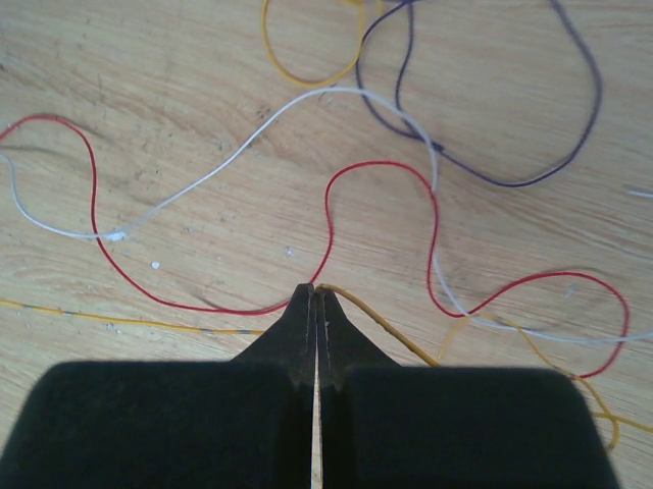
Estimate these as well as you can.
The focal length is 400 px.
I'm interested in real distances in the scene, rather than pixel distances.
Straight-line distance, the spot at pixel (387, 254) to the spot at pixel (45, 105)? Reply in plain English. ~25.3 cm
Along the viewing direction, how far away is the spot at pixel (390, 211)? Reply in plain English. Roughly 25.2 cm from the viewpoint.
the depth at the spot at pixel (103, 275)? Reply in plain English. That's 27.4 cm.
